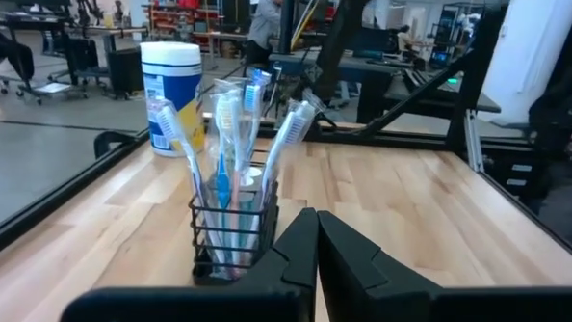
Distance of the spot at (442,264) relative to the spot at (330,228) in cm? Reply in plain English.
Best guess: 41.7 centimeters.

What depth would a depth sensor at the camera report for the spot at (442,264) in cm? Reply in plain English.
It's about 42.9 centimeters away.

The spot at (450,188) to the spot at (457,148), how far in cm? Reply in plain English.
Roughly 24.4 centimeters.

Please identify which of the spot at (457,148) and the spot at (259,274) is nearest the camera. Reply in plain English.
The spot at (259,274), I think.

